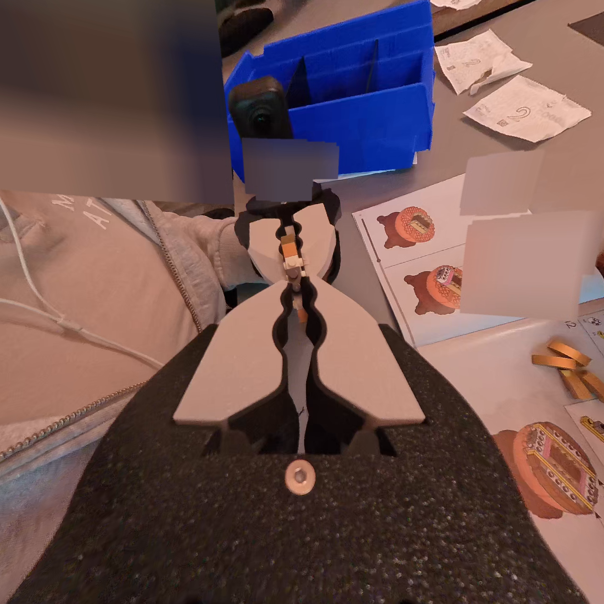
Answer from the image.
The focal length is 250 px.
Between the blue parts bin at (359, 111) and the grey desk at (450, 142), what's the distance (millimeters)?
156 millimeters
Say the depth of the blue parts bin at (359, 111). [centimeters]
28.4 centimeters
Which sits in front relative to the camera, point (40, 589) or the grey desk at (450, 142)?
Point (40, 589)
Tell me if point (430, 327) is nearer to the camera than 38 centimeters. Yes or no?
Yes
